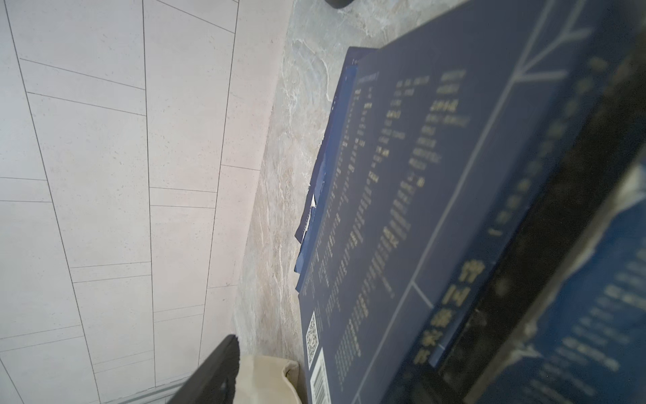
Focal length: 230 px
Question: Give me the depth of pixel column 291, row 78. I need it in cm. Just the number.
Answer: 35.8

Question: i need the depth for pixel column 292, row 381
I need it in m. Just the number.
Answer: 0.312

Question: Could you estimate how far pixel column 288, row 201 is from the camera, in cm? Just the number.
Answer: 36.3

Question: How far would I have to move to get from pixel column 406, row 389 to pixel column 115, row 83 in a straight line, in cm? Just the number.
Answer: 48.0

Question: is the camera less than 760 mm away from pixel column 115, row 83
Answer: yes

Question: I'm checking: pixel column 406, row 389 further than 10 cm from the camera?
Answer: no

